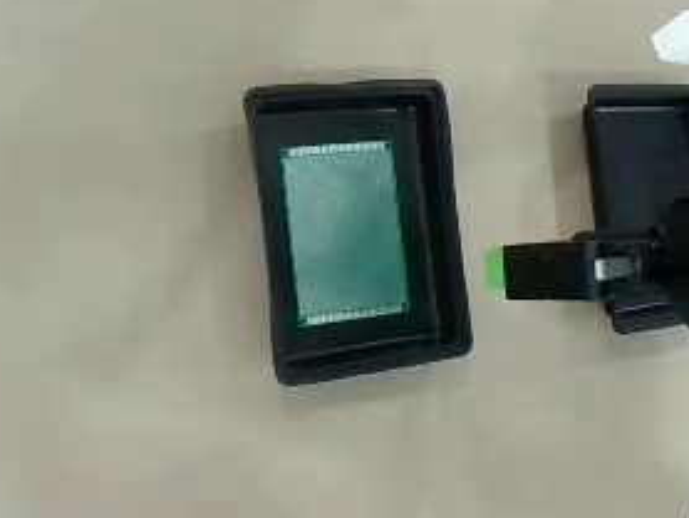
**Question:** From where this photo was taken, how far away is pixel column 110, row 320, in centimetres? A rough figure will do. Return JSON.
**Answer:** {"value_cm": 56}

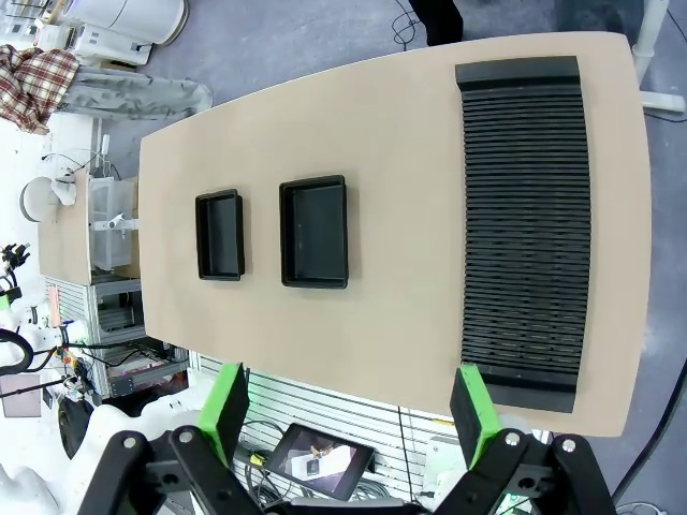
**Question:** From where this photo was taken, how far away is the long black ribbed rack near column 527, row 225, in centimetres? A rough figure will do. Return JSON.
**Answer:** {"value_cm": 48}

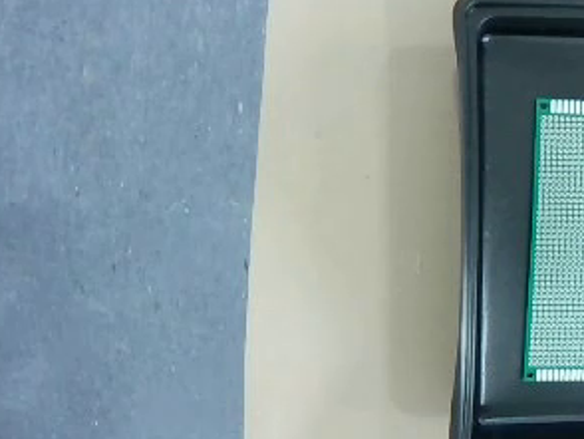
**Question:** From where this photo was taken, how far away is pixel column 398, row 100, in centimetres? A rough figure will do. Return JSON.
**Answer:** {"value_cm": 28}

